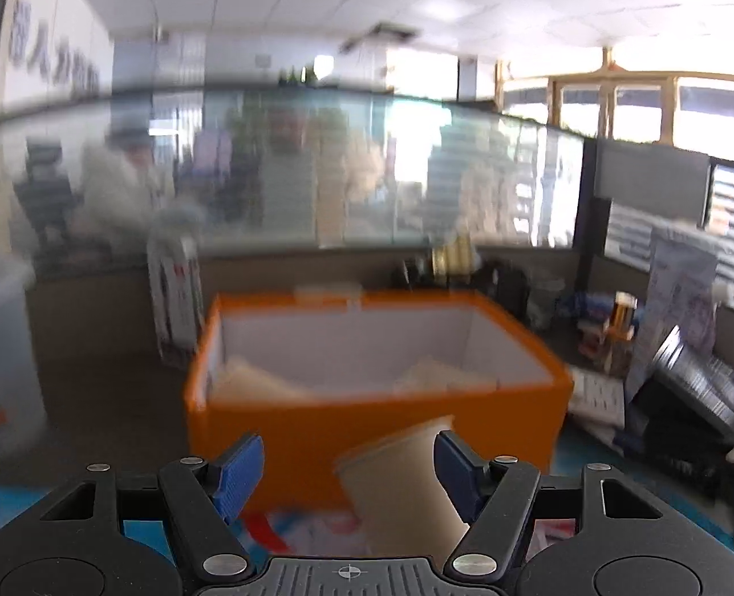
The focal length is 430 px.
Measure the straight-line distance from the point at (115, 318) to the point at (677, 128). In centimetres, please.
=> Approximately 445.9 centimetres.
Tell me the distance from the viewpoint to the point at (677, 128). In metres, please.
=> The depth is 3.000 metres.
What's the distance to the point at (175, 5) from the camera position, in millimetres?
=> Roughly 2997 millimetres.
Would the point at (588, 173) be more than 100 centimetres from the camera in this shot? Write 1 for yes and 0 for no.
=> 0
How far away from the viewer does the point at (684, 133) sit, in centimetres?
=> I'd estimate 294.6 centimetres.
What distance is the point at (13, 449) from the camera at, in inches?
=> The depth is 11.2 inches.
